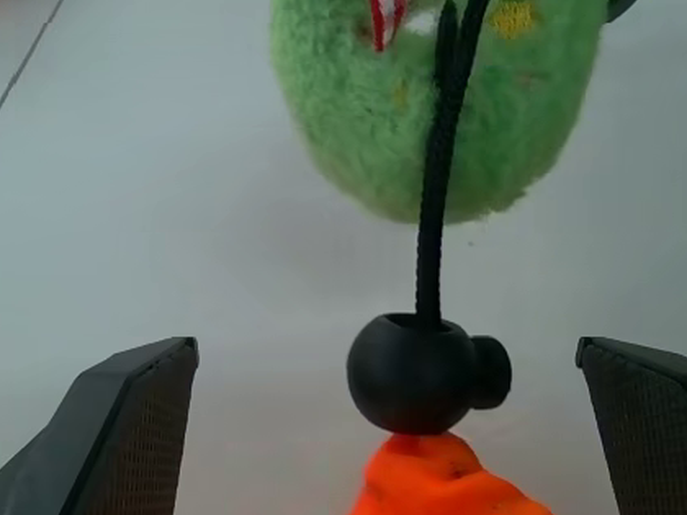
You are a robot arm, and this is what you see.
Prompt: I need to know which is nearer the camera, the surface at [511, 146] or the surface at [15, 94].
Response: the surface at [511, 146]

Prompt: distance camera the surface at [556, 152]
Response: about 102 millimetres

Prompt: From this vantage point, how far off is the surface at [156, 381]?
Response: about 82 millimetres

